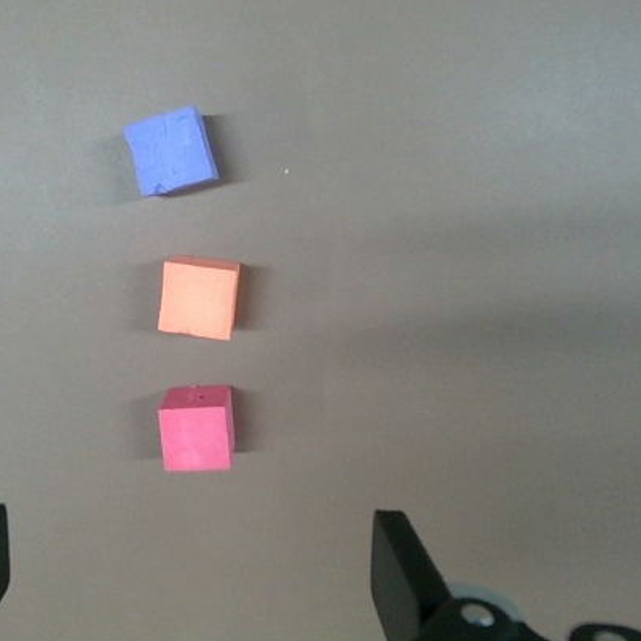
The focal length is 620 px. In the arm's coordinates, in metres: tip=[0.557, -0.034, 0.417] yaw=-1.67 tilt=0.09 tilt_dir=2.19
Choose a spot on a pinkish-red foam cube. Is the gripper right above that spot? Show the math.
Pinkish-red foam cube: at (195, 415)
Spot straight below the gripper: (250, 311)
Error right in the image: about -0.047 m
Error up in the image: about -0.084 m
Image right, in the arm's axes = (cos(yaw), sin(yaw)) = (cos(-1.67), sin(-1.67)) = (-0.099, -0.995)
Image up, in the arm's axes = (-sin(yaw), cos(yaw)) = (0.995, -0.099)
Move = error right * image right + error up * image up = -0.047 * (-0.099, -0.995) + (-0.084) * (0.995, -0.099) = (-0.079, 0.055) m
Target = tip + move = (0.557, -0.034) + (-0.079, 0.055) = (0.478, 0.021) m
Distance to move = sqrt((-0.079)^2 + 0.055^2) = 0.096 m
Lined up (within 0.02 m)? 0.096 >= 0.02, so no
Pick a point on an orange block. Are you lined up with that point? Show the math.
Orange block: at (198, 287)
Spot straight below the gripper: (250, 311)
Error right in the image: about -0.041 m
Error up in the image: about 0.028 m
Image right, in the arm's axes = (cos(yaw), sin(yaw)) = (cos(-1.67), sin(-1.67)) = (-0.099, -0.995)
Image up, in the arm's axes = (-sin(yaw), cos(yaw)) = (0.995, -0.099)
Move = error right * image right + error up * image up = -0.041 * (-0.099, -0.995) + 0.028 * (0.995, -0.099) = (0.032, 0.038) m
Target = tip + move = (0.557, -0.034) + (0.032, 0.038) = (0.589, 0.004) m
Distance to move = sqrt(0.032^2 + 0.038^2) = 0.050 m
Lined up (within 0.02 m)? 0.050 >= 0.02, so no
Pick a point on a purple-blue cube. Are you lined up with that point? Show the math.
Purple-blue cube: at (169, 145)
Spot straight below the gripper: (250, 311)
Error right in the image: about -0.061 m
Error up in the image: about 0.145 m
Image right, in the arm's axes = (cos(yaw), sin(yaw)) = (cos(-1.67), sin(-1.67)) = (-0.099, -0.995)
Image up, in the arm's axes = (-sin(yaw), cos(yaw)) = (0.995, -0.099)
Move = error right * image right + error up * image up = -0.061 * (-0.099, -0.995) + 0.145 * (0.995, -0.099) = (0.150, 0.046) m
Target = tip + move = (0.557, -0.034) + (0.150, 0.046) = (0.707, 0.012) m
Distance to move = sqrt(0.150^2 + 0.046^2) = 0.157 m
Lined up (within 0.02 m)? 0.157 >= 0.02, so no
